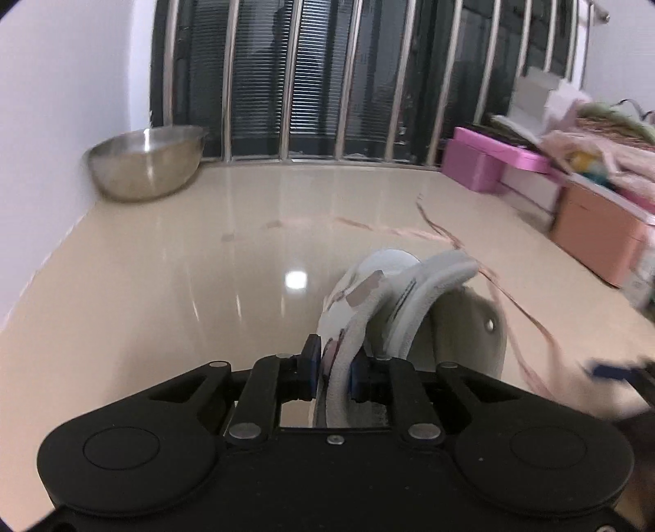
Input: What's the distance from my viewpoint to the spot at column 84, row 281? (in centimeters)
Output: about 23.9 centimeters
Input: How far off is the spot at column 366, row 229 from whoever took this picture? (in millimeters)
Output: about 393 millimeters
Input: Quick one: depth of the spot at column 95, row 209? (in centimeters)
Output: about 37.7 centimeters
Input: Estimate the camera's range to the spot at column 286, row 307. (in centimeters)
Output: about 25.2 centimeters
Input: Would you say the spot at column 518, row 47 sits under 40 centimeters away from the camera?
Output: no
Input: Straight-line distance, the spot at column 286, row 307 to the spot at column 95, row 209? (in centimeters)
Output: about 39.6 centimeters
